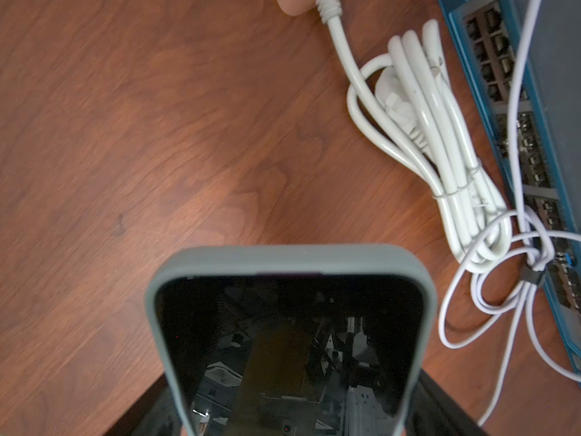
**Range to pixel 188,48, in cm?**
15.8 centimeters

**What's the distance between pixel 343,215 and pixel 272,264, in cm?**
14.4 centimeters

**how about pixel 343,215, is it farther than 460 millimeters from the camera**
no

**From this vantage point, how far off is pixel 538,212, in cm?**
20.9 centimeters

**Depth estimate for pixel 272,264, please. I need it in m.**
0.065 meters

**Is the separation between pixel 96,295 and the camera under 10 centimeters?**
no

